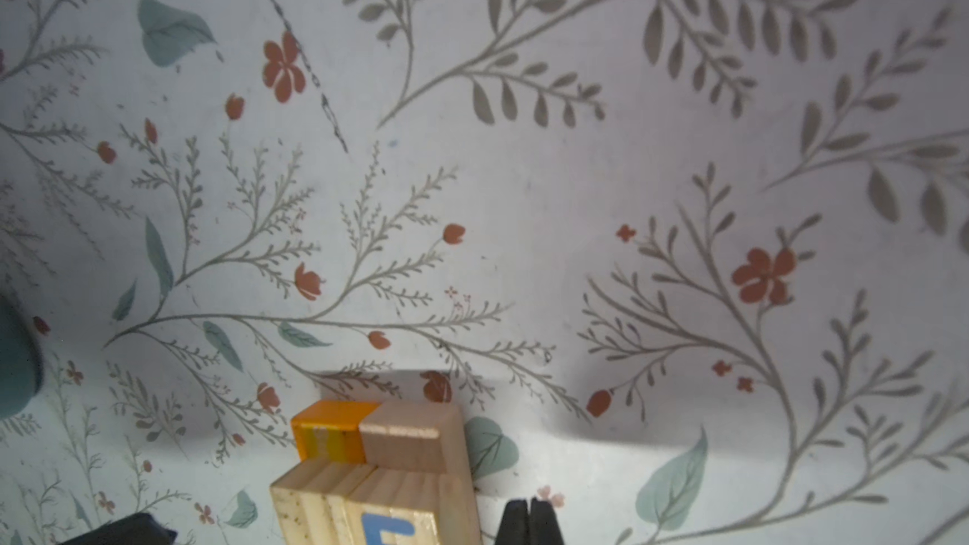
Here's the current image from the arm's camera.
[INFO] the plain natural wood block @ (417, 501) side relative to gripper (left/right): Left.
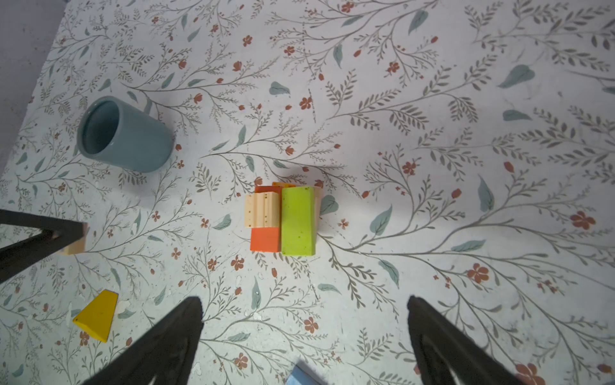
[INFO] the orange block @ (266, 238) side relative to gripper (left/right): Left.
